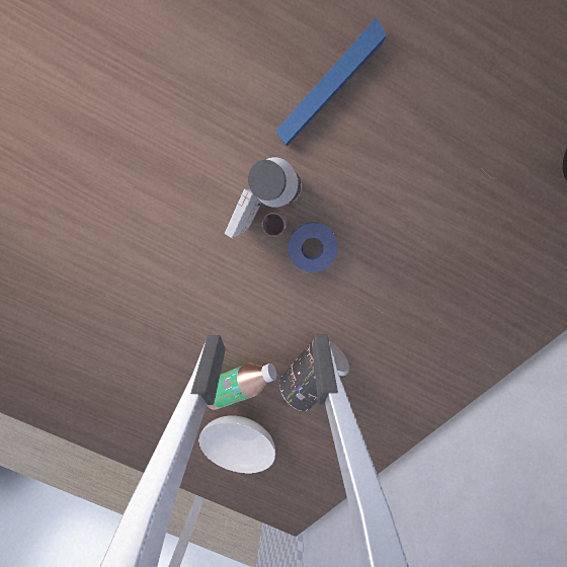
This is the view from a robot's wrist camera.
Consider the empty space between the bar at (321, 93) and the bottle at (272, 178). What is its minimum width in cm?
around 2.6 centimeters

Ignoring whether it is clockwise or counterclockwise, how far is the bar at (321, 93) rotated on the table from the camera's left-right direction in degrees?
around 42 degrees

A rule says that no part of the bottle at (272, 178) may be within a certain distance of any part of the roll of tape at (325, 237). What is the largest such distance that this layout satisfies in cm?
around 3.4 centimeters

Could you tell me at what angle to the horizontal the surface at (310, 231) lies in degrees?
around 0 degrees

